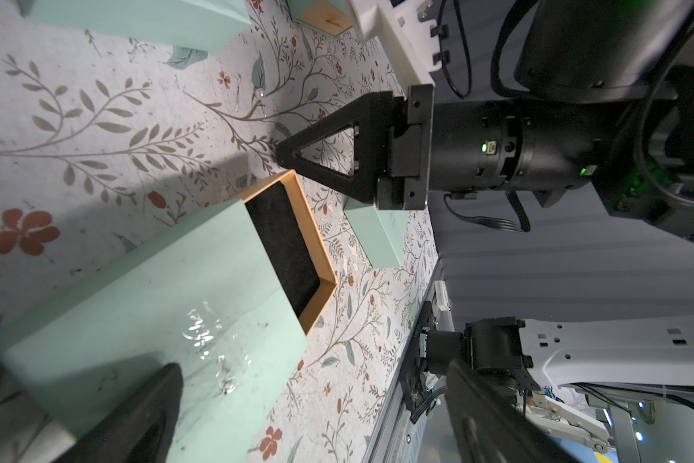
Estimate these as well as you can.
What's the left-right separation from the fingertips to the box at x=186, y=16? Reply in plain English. The arm's lateral step to align the jaws with the box at x=186, y=16 is 6.1 centimetres left.
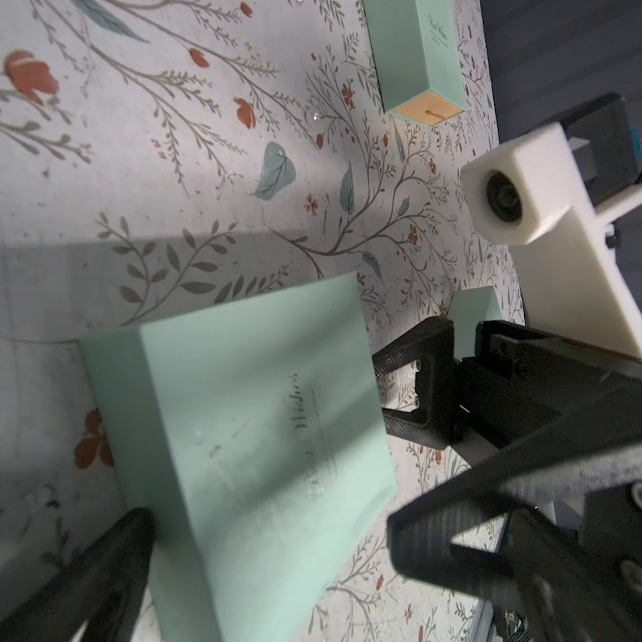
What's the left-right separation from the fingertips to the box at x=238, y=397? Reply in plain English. The arm's lateral step to align the jaws with the box at x=238, y=397 is 2.4 centimetres left.
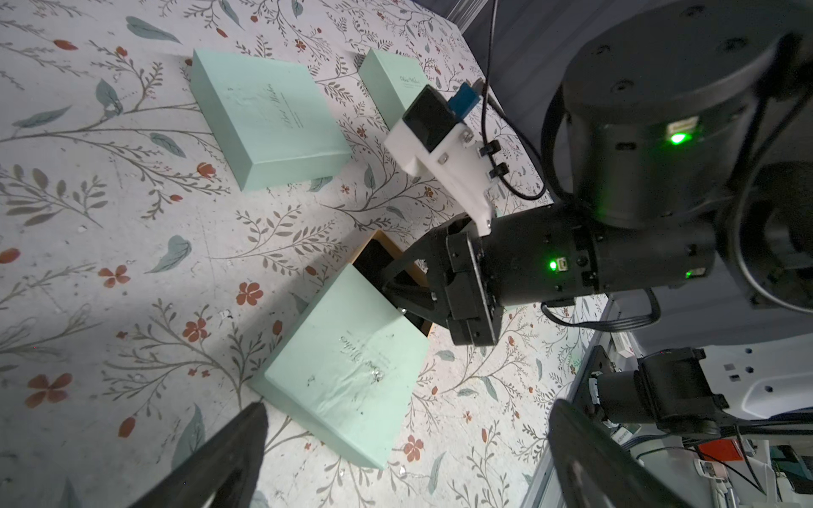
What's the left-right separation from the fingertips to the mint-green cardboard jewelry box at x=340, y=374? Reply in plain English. The arm's lateral step to align the jaws with the mint-green cardboard jewelry box at x=340, y=374 is 4.1 centimetres left.
